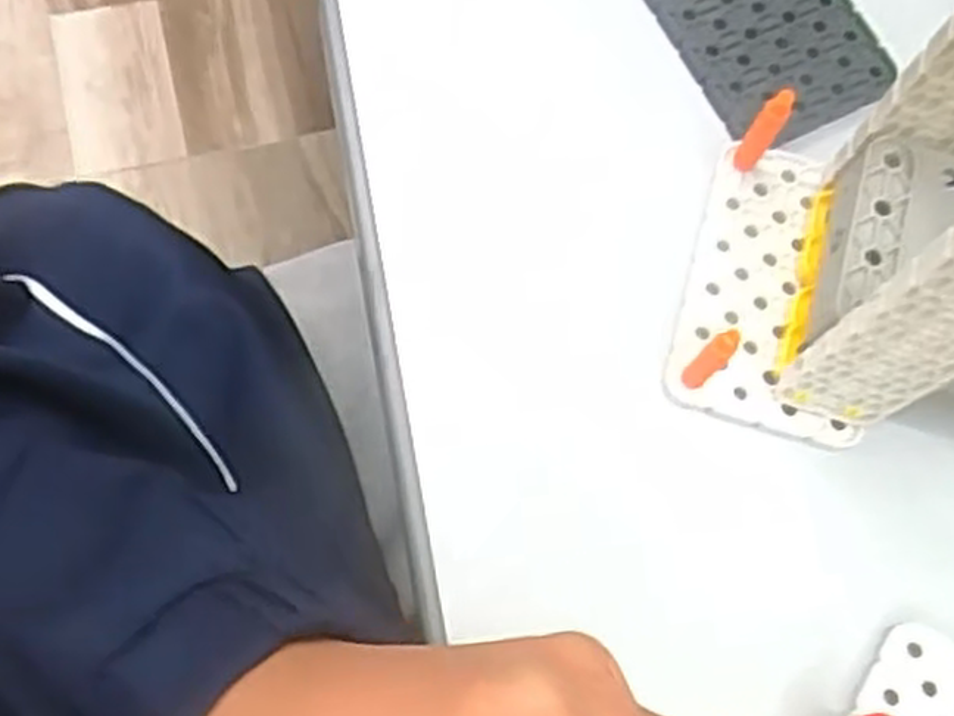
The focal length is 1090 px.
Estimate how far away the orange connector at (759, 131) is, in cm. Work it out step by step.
Endpoints: (792, 89), (736, 171)
Real span ≈ 2.5 cm
Apparent span = √((792 - 736)² + (171 - 89)²) = 99 px
Depth = focal length × real span / apparent span = 1090 × 2.5 / 99 = 27.5 cm
